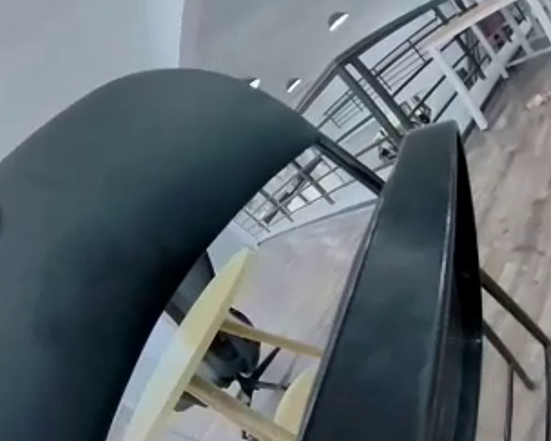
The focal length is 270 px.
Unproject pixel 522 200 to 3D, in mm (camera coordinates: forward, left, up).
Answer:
(914, -1033, 170)

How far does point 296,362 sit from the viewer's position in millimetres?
1479

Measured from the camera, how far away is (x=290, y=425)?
68.8cm

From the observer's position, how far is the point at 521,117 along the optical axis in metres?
1.411

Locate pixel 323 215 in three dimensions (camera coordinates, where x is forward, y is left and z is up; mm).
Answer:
(3094, -528, 72)

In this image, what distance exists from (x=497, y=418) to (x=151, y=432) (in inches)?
31.71

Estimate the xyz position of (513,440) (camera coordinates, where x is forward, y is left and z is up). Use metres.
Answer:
(0.342, -0.567, -0.493)

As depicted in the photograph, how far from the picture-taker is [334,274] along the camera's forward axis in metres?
1.908

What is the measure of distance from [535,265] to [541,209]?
307 mm

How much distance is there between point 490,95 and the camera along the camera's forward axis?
199.5 centimetres

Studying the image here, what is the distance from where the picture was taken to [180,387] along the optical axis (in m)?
0.353

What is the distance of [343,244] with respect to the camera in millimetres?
2197

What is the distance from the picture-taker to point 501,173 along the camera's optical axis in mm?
1177

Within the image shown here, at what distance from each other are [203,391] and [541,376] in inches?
33.31

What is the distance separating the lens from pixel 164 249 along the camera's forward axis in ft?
0.649
